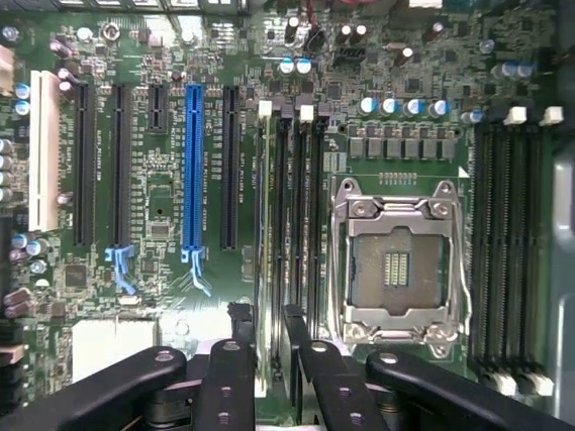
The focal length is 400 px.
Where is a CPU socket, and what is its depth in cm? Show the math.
Position in the image: (405, 295)
Edges: (398, 342), (402, 197)
Size in the image = √((402 - 398)² + (342 - 197)²) = 145 px
Actual size ≈ 8.2 cm
Depth = focal length · actual size / size in the image = 400 · 8.2 / 145 = 22.6 cm
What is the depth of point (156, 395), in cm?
9.1
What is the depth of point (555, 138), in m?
0.227
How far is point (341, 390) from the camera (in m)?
0.085
